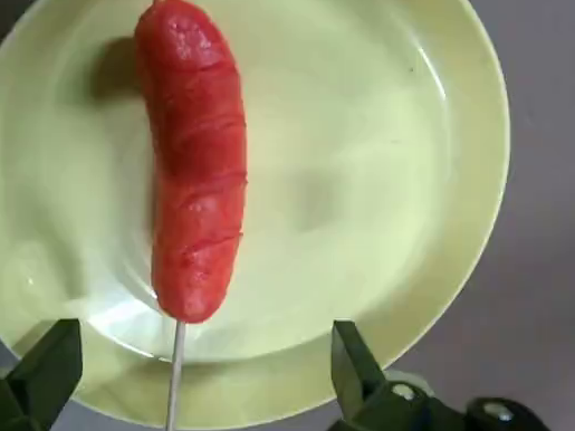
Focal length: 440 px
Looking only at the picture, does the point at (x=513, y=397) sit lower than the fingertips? yes
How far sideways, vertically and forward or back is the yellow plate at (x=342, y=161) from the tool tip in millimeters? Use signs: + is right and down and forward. [49, -60, 13]
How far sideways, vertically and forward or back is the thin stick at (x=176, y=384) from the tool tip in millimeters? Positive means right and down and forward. [-12, 20, -2]
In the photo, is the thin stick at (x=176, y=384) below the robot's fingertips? yes
